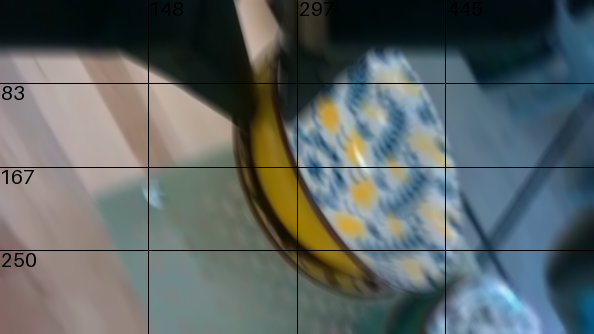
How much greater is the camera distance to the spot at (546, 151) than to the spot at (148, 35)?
That's about 2.56 meters.
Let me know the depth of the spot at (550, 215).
It's about 2.34 meters away.
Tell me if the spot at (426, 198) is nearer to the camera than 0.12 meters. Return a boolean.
False
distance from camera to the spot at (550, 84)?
Close to 2.49 meters.
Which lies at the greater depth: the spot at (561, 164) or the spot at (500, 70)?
The spot at (561, 164) is the farther one.
